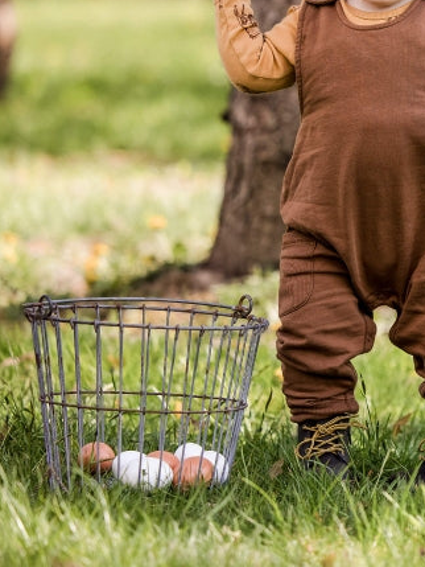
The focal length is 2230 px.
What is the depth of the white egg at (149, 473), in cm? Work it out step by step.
Endpoints: (123, 467), (172, 479)
Physical size ≈ 10.4 cm
Size in pixels = √((172 - 123)² + (479 - 467)²) = 50 px
Depth = focal length × physical size / size in pixels = 2230 × 10.4 / 50 = 463.8 cm
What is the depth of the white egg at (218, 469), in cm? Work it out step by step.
Endpoints: (209, 450), (222, 483)
Physical size ≈ 7.6 cm
Size in pixels = √((222 - 209)² + (483 - 450)²) = 35 px
Depth = focal length × physical size / size in pixels = 2230 × 7.6 / 35 = 484.2 cm
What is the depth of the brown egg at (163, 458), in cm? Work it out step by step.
Endpoints: (148, 453), (177, 472)
Physical size ≈ 7.2 cm
Size in pixels = √((177 - 148)² + (472 - 453)²) = 35 px
Depth = focal length × physical size / size in pixels = 2230 × 7.2 / 35 = 458.7 cm
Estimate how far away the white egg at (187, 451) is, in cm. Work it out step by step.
Endpoints: (174, 454), (202, 447)
Physical size ≈ 6.3 cm
Size in pixels = √((202 - 174)² + (454 - 447)²) = 29 px
Depth = focal length × physical size / size in pixels = 2230 × 6.3 / 29 = 484.4 cm
